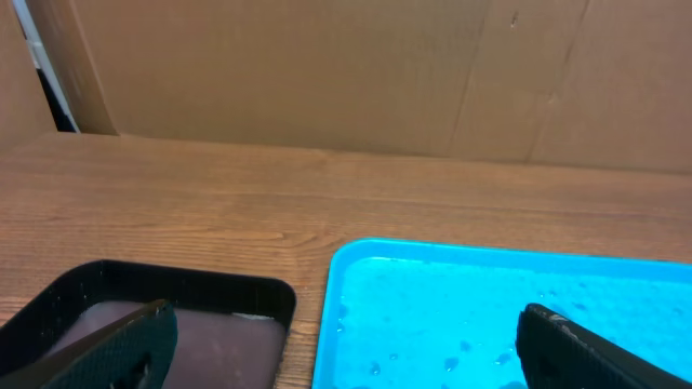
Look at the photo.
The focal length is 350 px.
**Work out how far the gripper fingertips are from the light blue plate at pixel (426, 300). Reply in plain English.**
From the end effector fingertips to the light blue plate it is 9.8 inches.

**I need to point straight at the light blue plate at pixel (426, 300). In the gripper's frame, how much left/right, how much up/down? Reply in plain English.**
The in-plane displacement from the gripper axis to the light blue plate at pixel (426, 300) amounts to 2.9 inches right and 6.2 inches down.

